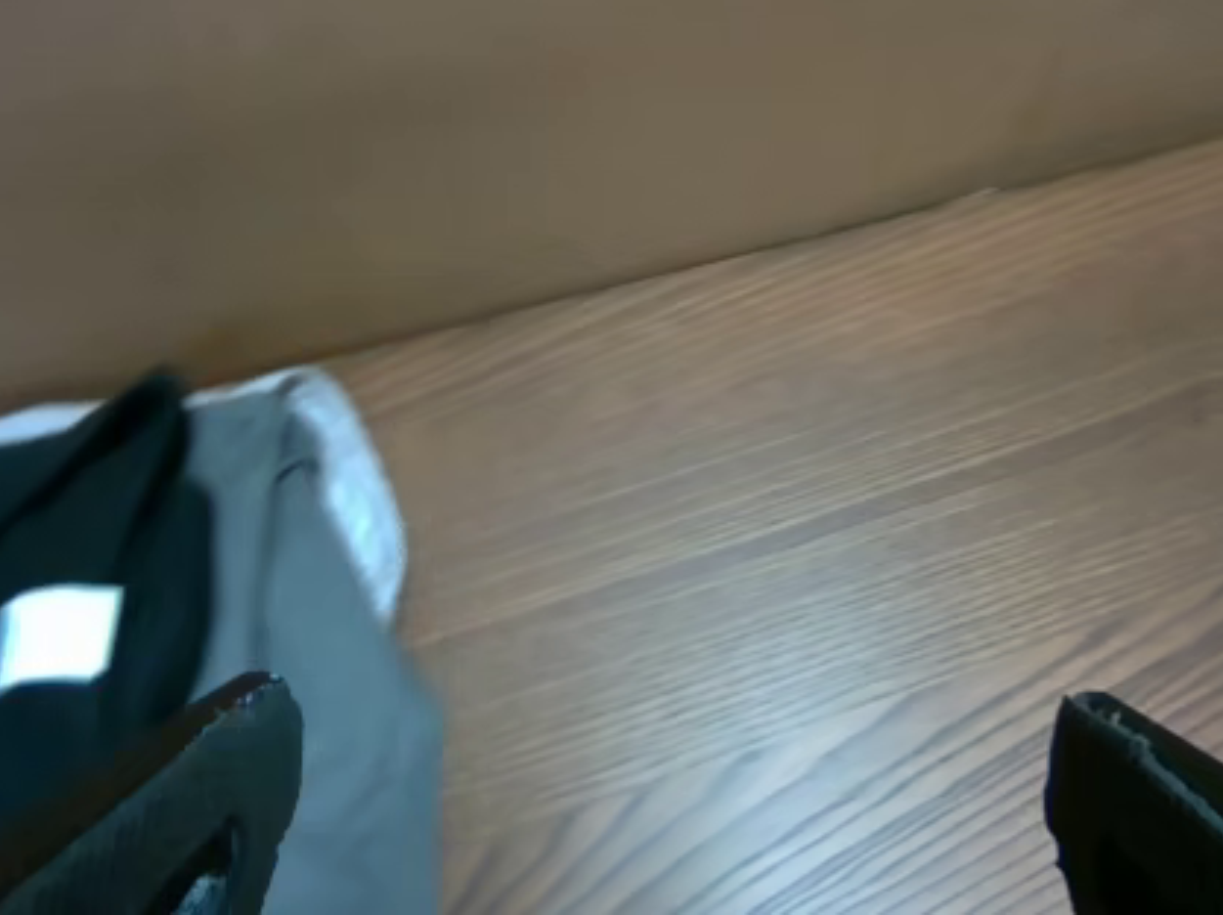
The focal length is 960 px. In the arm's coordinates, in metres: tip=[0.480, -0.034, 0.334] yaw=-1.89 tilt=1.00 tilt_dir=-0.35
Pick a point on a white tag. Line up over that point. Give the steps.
White tag: pixel (54, 626)
Where the gripper would land: (631, 901)
Error right in the picture ≈ -0.172 m
Error up in the picture ≈ 0.061 m
Picture right, in the arm's axes = (cos(yaw), sin(yaw)) = (cos(-1.89), sin(-1.89)) = (-0.314, -0.949)
Picture up, in the arm's axes = (-sin(yaw), cos(yaw)) = (0.949, -0.314)
Move = error right * picture right + error up * picture up = -0.172 * (-0.314, -0.949) + 0.061 * (0.949, -0.314) = (0.112, 0.144) m
Goal = tip + move = (0.480, -0.034) + (0.112, 0.144) = (0.592, 0.110) m
Distance to move = sqrt(0.112^2 + 0.144^2) = 0.182 m
Lined up already (within 0.02 m)? 0.182 >= 0.02, so no
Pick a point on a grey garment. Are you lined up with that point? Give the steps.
Grey garment: pixel (297, 626)
Where the gripper would land: (631, 901)
Error right in the picture ≈ -0.126 m
Error up in the picture ≈ 0.084 m
Picture right, in the arm's axes = (cos(yaw), sin(yaw)) = (cos(-1.89), sin(-1.89)) = (-0.314, -0.949)
Picture up, in the arm's axes = (-sin(yaw), cos(yaw)) = (0.949, -0.314)
Move = error right * picture right + error up * picture up = -0.126 * (-0.314, -0.949) + 0.084 * (0.949, -0.314) = (0.119, 0.093) m
Goal = tip + move = (0.480, -0.034) + (0.119, 0.093) = (0.599, 0.059) m
Distance to move = sqrt(0.119^2 + 0.093^2) = 0.151 m
Lined up (within 0.02 m)? 0.151 >= 0.02, so no
